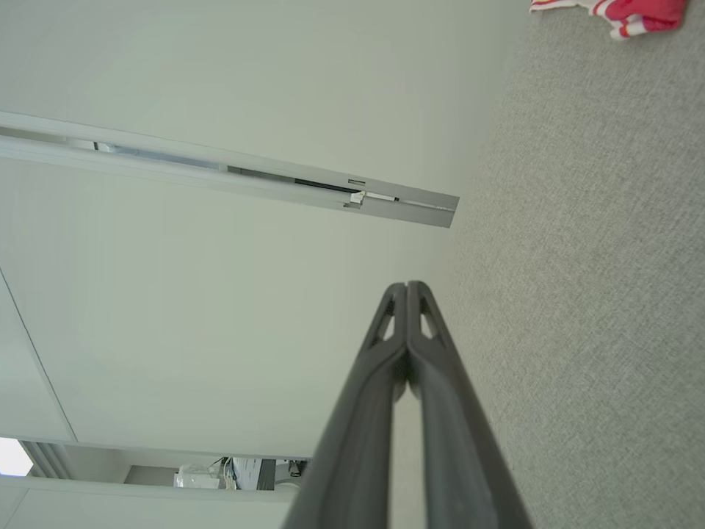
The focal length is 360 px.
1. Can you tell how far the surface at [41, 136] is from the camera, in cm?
Approx. 70.2 cm
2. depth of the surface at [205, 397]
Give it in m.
Approx. 1.114 m
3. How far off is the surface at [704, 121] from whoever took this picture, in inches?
Approx. 5.2 in
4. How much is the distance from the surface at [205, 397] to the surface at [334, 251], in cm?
Approx. 63.5 cm
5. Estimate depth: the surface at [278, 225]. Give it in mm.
Approx. 804 mm
